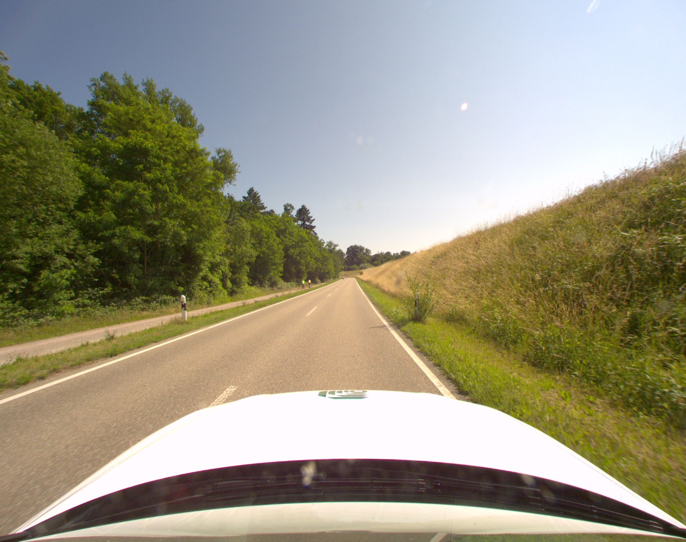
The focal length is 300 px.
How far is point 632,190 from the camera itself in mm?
9108

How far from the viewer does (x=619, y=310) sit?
5.25m

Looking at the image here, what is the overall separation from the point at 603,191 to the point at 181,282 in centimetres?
2182

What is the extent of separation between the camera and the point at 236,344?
6.89 m

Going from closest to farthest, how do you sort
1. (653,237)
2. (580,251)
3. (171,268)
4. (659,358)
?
(659,358)
(653,237)
(580,251)
(171,268)

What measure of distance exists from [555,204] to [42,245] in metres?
22.0

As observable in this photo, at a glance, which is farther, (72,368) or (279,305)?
(279,305)

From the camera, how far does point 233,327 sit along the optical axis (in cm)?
941

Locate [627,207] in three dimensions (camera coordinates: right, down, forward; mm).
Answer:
(7721, -1687, 8328)

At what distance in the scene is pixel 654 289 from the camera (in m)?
5.09

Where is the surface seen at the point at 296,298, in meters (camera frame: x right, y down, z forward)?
(-3.45, 2.05, 22.24)

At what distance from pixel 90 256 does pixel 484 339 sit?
16226 millimetres

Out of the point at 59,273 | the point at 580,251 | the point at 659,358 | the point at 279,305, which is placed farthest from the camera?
the point at 279,305

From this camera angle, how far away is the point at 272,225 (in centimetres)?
5120

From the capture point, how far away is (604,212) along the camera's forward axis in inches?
350

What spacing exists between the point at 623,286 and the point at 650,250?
0.80 m

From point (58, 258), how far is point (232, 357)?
37.2 ft

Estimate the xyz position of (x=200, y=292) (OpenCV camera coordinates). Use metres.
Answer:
(-10.53, 1.55, 22.05)

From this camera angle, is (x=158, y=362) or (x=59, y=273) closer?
(x=158, y=362)

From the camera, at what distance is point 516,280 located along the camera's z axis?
29.3ft

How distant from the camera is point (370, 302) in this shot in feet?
57.3

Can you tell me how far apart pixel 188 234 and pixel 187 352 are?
12.6 m

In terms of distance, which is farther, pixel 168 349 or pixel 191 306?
pixel 191 306
